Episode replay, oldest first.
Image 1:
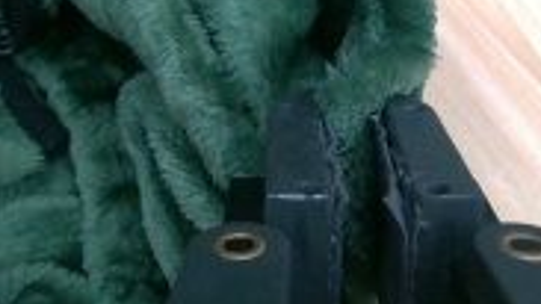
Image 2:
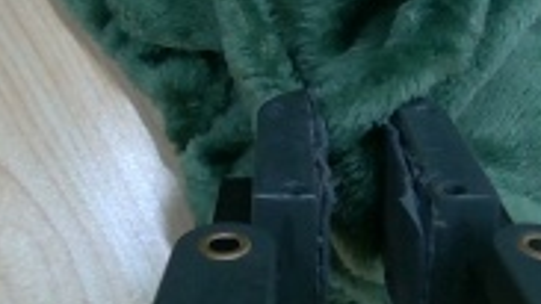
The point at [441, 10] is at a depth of 10 cm.
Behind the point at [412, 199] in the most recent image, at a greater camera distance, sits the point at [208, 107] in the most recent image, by 9 cm.
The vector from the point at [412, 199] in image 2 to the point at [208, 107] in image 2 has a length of 10 cm.
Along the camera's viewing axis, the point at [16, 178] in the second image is 17 cm out.
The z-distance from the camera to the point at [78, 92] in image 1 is 18 cm.
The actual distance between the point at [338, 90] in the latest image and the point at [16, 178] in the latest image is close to 10 cm.
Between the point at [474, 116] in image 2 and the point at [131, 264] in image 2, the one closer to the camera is the point at [474, 116] in image 2.
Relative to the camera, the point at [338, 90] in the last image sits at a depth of 10 cm.
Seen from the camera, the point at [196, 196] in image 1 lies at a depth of 10 cm.
